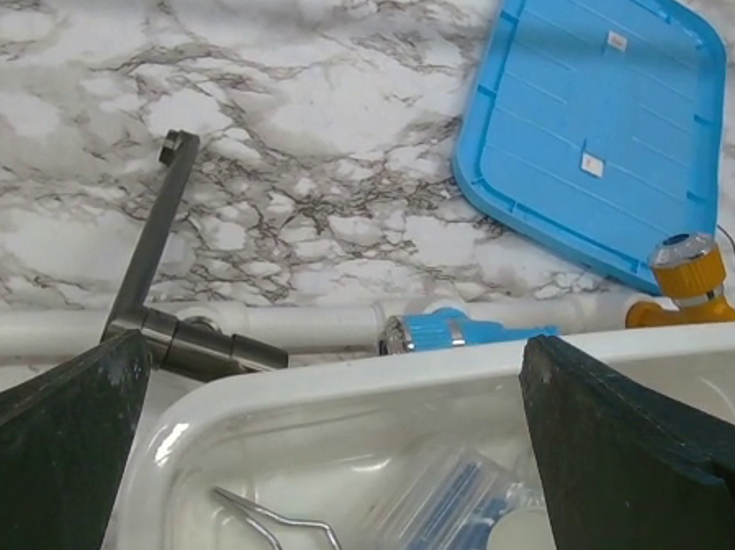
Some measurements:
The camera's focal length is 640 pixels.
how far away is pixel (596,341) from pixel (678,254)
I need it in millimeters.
128 mm
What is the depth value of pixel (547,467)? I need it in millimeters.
129 mm
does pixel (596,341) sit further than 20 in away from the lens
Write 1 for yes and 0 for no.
0
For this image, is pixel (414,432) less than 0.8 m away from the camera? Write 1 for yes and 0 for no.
1
